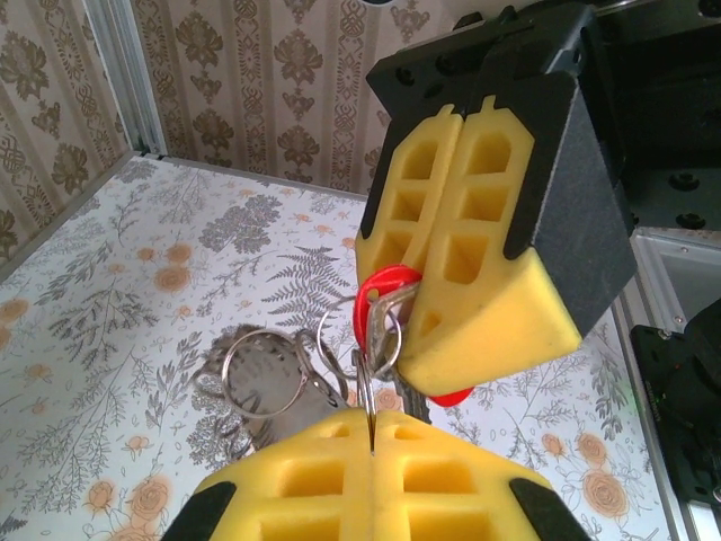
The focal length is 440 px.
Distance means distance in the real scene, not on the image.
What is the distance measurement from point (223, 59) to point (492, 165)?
626 millimetres

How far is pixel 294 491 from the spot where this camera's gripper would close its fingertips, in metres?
0.025

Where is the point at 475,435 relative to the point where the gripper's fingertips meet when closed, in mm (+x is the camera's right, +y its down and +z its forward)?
(105, 123, 325)

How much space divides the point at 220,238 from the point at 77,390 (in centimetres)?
23.6

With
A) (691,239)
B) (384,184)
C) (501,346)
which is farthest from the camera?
(691,239)

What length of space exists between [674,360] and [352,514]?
56.7cm

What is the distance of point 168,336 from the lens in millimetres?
459

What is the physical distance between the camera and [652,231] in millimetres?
655

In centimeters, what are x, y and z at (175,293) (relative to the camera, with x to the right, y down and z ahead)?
(-21.5, 2.5, 49.7)

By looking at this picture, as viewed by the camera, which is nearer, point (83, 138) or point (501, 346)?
point (501, 346)

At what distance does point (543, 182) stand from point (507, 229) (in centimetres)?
1.1

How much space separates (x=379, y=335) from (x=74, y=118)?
669mm

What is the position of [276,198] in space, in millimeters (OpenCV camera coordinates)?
(-126, -104, 630)

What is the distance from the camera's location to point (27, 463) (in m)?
0.362

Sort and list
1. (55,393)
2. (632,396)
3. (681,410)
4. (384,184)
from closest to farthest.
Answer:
(384,184) < (55,393) < (681,410) < (632,396)

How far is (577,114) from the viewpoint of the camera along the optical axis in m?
0.085

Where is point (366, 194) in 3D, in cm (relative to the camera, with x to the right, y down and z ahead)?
(0.4, -12.8, 73.1)

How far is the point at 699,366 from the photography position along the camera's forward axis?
0.416 metres

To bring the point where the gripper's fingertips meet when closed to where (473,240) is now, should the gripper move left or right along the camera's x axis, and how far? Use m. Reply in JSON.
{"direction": "right", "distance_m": 0.021}

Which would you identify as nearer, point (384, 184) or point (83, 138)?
point (384, 184)

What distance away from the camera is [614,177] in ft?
0.362

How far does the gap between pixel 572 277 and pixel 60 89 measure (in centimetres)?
67.3

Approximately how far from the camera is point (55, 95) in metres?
0.548

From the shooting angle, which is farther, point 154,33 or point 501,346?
point 154,33

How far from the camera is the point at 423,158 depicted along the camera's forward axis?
11.1cm

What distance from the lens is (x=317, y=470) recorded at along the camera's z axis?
7.3 cm

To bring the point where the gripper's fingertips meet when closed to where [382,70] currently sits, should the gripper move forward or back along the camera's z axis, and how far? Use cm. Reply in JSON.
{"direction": "forward", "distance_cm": 4.3}
